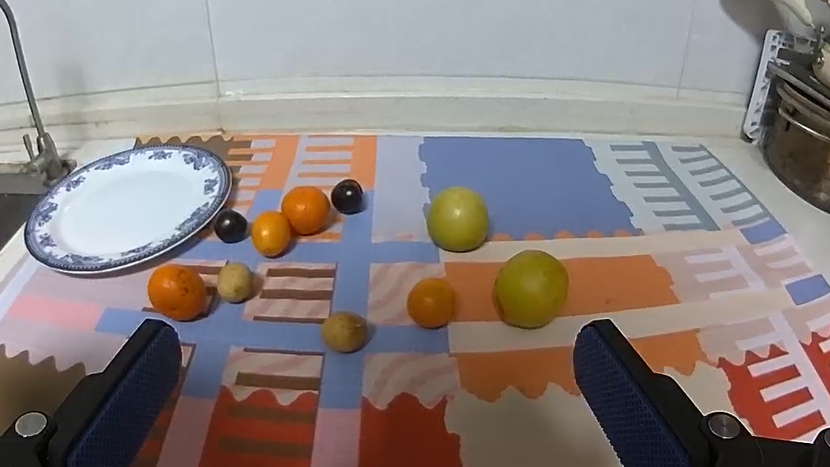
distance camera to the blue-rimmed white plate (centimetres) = 42.0
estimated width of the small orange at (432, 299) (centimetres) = 3.2
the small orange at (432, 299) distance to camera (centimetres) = 29.3
